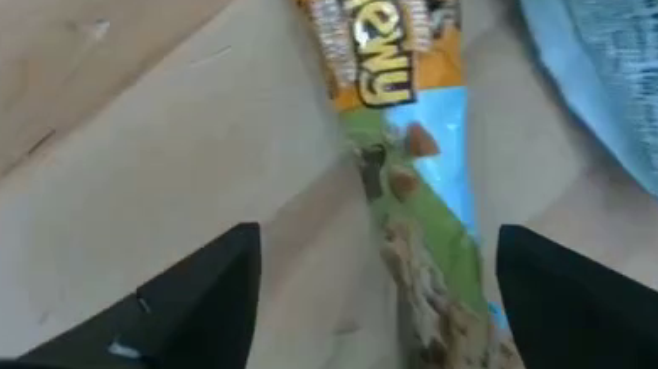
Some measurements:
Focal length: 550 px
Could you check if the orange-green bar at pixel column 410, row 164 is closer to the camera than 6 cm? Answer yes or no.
No.
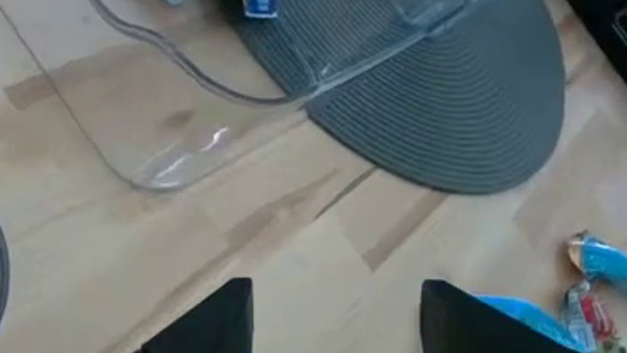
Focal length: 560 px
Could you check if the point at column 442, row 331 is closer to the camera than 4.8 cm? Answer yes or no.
No.
